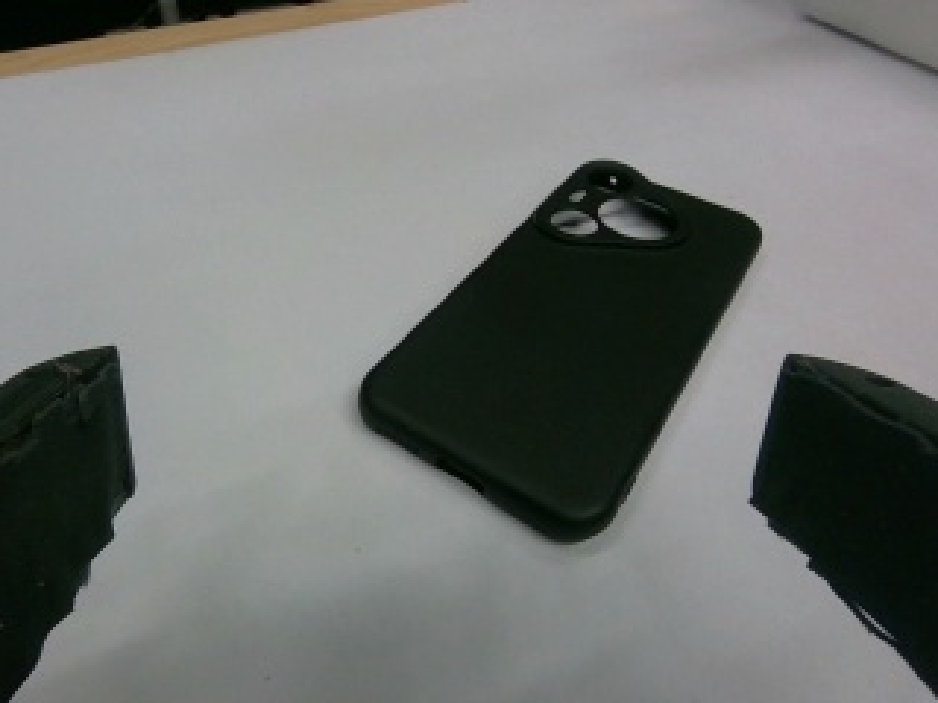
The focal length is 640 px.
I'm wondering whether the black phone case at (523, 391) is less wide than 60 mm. No.
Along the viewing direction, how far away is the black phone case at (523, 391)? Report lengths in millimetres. 183 mm.
